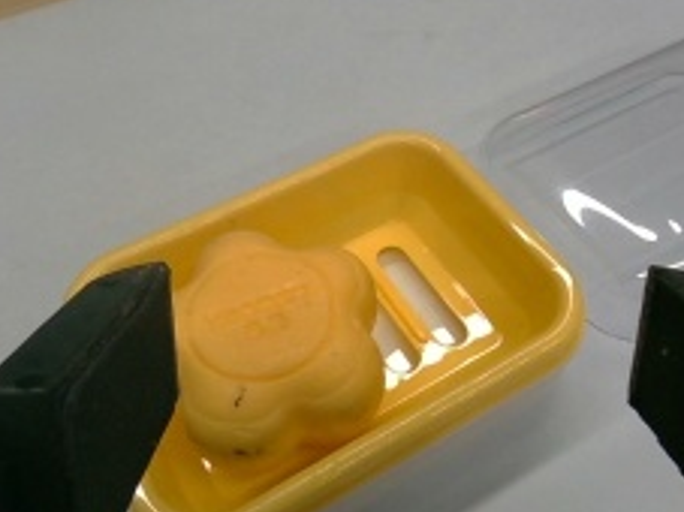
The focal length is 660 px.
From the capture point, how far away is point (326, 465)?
0.492ft

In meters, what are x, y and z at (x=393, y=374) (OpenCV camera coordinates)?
(0.015, 0.035, 0.194)

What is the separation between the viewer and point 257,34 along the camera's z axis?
0.307 meters

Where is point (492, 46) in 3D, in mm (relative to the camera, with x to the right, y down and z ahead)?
(68, -95, 298)

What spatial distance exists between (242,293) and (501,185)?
0.124 m

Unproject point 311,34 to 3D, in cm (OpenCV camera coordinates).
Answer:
(-1.4, -10.3, 30.6)

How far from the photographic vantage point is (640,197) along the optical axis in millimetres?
243

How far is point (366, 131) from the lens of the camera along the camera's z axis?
268 mm

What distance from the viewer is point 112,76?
29.3 cm

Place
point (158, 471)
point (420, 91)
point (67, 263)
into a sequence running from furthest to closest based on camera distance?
1. point (420, 91)
2. point (67, 263)
3. point (158, 471)

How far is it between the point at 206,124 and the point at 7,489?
0.731ft

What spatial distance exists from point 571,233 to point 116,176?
173mm

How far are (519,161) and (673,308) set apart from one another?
0.177m

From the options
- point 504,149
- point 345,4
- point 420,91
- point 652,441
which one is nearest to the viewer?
point 652,441

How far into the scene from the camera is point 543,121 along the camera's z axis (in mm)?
267

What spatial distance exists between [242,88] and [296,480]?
0.187 metres

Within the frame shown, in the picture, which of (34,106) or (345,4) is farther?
(345,4)

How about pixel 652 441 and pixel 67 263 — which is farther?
pixel 67 263

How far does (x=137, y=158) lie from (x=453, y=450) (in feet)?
0.545

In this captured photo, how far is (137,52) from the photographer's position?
11.88 inches

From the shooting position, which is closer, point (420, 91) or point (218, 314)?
point (218, 314)

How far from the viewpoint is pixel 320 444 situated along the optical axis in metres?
0.160

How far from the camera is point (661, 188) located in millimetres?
246
